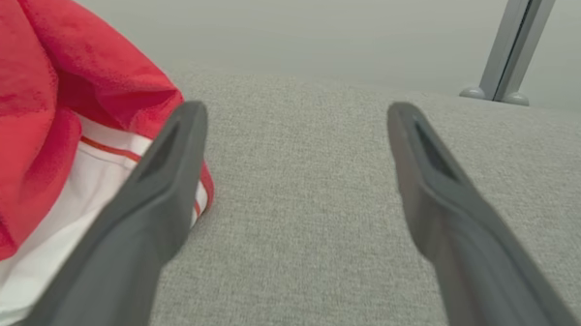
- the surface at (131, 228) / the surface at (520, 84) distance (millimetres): 757
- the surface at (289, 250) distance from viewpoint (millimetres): 257
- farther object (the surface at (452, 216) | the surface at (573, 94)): surface at (573, 94)
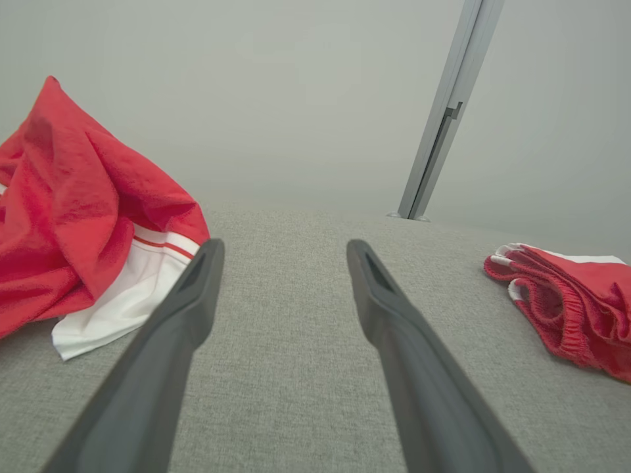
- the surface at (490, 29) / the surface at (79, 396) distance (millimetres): 781
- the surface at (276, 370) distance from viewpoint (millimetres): 215
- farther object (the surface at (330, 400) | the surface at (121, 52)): surface at (121, 52)
